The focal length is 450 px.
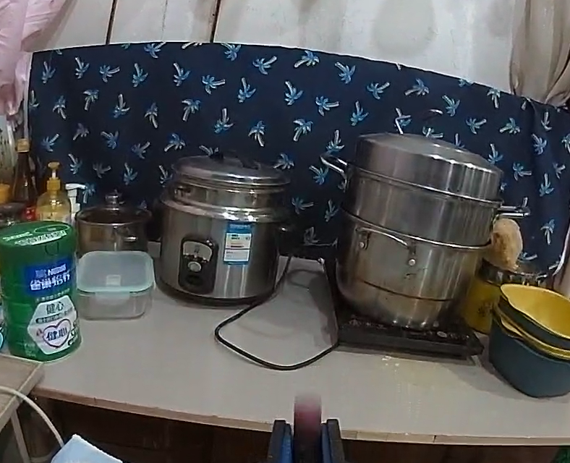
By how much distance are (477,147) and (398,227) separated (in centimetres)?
48.3

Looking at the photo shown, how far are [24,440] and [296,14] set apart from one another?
43.81 inches

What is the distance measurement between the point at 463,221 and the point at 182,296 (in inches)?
21.45

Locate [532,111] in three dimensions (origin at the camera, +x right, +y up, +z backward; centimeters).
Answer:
(61.7, 33.3, -98.5)

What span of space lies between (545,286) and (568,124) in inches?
17.31

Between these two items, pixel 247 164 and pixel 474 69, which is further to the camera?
pixel 474 69

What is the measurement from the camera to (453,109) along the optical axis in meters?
1.007

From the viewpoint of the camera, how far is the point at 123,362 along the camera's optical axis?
61.5 centimetres

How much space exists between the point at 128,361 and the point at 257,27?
0.865 m

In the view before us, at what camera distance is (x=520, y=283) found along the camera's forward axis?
862 millimetres

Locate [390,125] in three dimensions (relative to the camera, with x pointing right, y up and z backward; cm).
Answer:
(24.5, 25.7, -101.8)

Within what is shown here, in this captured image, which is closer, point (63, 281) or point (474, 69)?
point (63, 281)

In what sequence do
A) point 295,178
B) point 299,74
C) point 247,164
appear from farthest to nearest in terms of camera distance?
point 295,178 → point 299,74 → point 247,164

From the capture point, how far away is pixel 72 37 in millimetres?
1052

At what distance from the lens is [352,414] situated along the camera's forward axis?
57.3cm

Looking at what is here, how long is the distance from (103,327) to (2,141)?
2.032 ft

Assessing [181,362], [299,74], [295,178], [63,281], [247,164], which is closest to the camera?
[63,281]

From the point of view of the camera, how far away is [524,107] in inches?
39.11

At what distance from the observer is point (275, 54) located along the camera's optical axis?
3.210ft

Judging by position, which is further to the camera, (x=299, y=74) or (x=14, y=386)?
(x=299, y=74)

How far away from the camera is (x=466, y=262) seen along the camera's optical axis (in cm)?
73.8

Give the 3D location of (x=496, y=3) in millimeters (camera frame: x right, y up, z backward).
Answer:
(574, 679, -1045)

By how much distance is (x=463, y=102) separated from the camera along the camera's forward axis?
1.002 metres
